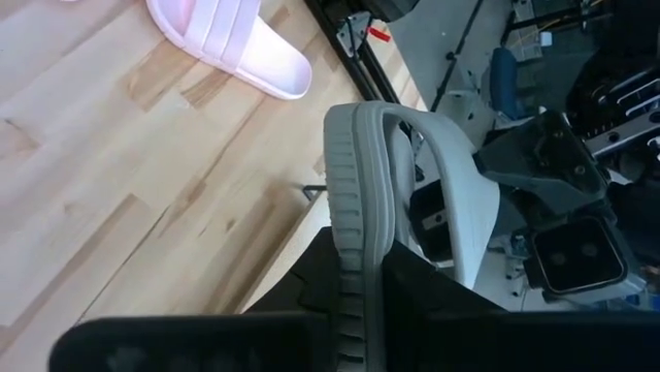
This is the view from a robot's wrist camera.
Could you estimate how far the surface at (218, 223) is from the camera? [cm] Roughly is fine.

45 cm

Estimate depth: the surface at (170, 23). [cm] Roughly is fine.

38 cm

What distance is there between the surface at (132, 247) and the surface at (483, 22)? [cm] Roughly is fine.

394 cm

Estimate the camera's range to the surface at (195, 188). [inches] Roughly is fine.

17 in

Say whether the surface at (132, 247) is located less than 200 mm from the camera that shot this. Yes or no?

No

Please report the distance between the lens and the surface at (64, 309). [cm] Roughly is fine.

33 cm

